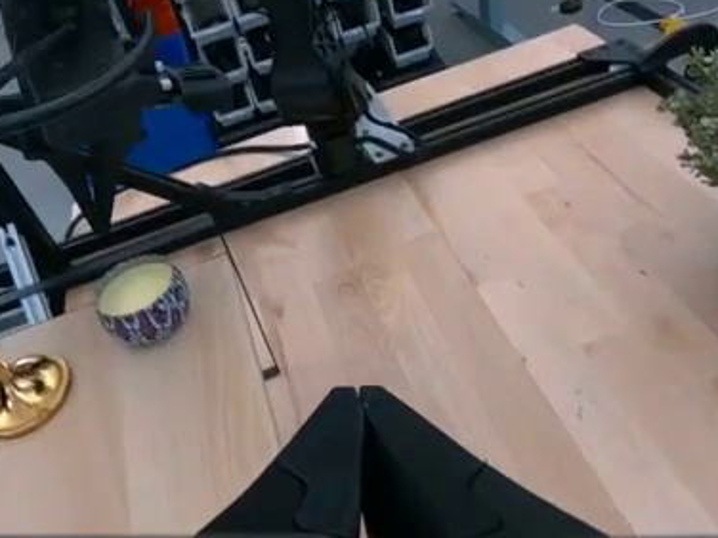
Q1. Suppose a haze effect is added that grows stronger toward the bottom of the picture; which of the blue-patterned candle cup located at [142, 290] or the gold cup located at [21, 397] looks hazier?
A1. the gold cup

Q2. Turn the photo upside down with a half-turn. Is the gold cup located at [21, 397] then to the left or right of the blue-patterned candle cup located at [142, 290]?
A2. right

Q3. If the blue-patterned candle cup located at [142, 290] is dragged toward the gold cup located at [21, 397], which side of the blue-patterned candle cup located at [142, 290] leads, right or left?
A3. left

